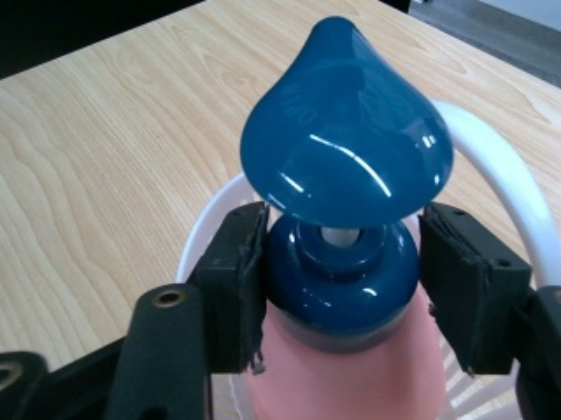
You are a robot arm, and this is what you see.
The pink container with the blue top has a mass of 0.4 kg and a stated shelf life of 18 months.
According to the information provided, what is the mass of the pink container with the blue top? 0.4 kg
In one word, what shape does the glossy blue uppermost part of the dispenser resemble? Teardrop
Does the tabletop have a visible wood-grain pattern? Yes, it does.
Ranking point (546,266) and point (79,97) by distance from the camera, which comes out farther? Point (79,97)
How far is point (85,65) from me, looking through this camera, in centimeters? 39.5 cm
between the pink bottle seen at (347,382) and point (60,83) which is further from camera Point (60,83)
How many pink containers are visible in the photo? There is one pink container.
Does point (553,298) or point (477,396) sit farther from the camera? Point (477,396)
